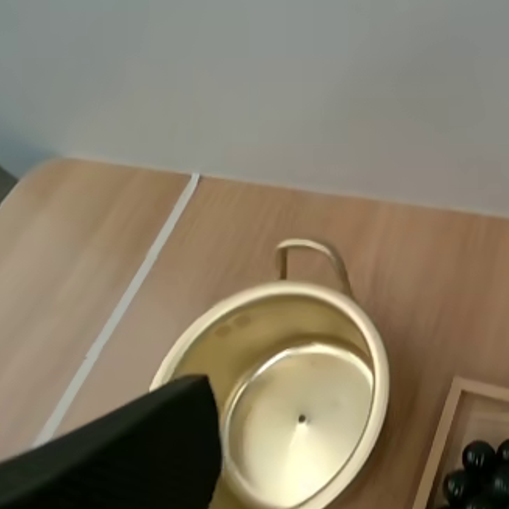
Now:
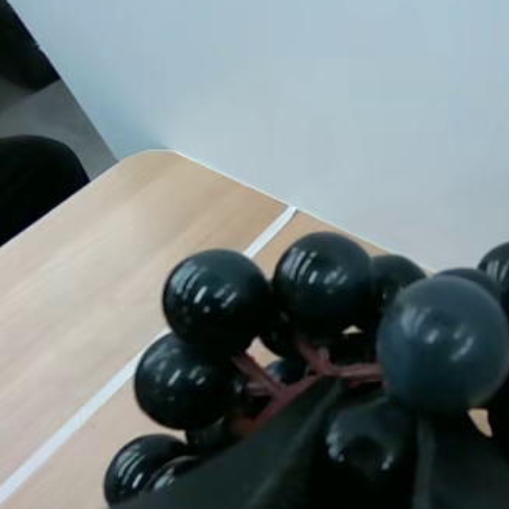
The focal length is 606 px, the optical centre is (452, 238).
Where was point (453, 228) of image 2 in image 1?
[338, 146]
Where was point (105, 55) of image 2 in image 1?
out of view
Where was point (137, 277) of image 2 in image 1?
[70, 281]
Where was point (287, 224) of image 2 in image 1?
[195, 192]
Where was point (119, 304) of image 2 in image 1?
[60, 309]
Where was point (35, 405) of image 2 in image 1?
[11, 418]
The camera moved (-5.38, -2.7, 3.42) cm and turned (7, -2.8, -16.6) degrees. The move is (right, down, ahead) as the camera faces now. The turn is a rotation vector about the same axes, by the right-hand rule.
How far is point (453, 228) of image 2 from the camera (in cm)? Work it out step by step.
Match in image 1: (338, 146)
Lens distortion: small
Corrected for the turn = (338, 146) rotated by (-7, 2.8, 16.6) degrees = (389, 196)
Parallax in x = 389 − 453 = -64 px
Pixels from centre = 389 − 452 = -63 px
Depth = (focal length × move right − pixels from centre × move ahead) ÷ parallax = (606 × (-5.38) − (-63) × 3.42) ÷ (-64) = (-3260.28 − (-215.46)) ÷ (-64) = -3044.82 ÷ (-64) = 47.6 cm
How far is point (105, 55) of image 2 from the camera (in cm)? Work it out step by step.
Match in image 1: out of view, so can't triangulate
Estimated depth ≈ 58.8 cm
